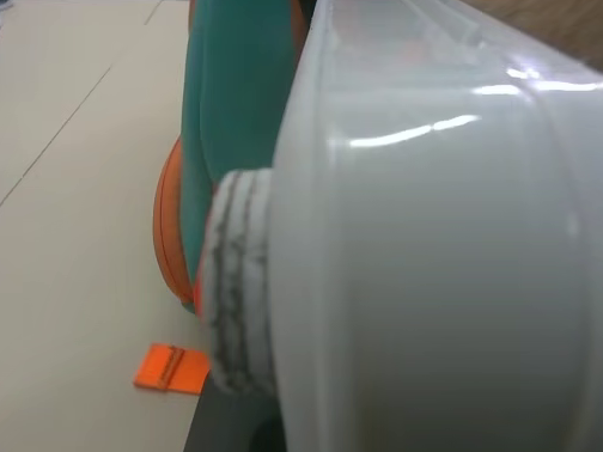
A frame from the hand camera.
the spot at pixel (558, 427) camera range (cm) = 4.8
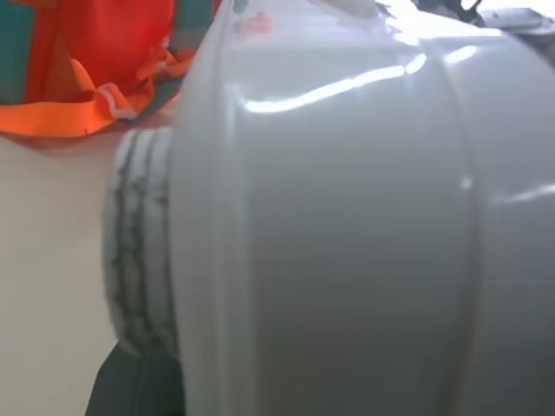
the spot at pixel (457, 415) camera range (cm) = 5.3
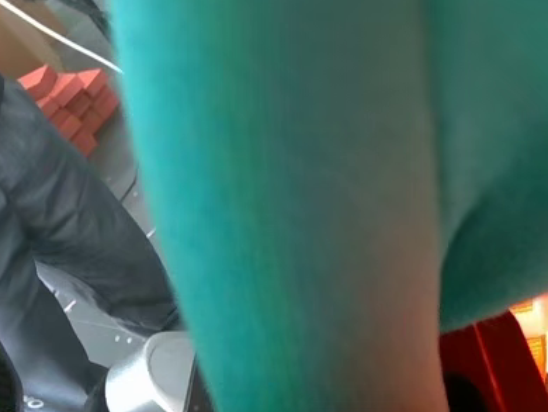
the spot at pixel (33, 304) camera range (cm) = 75.0
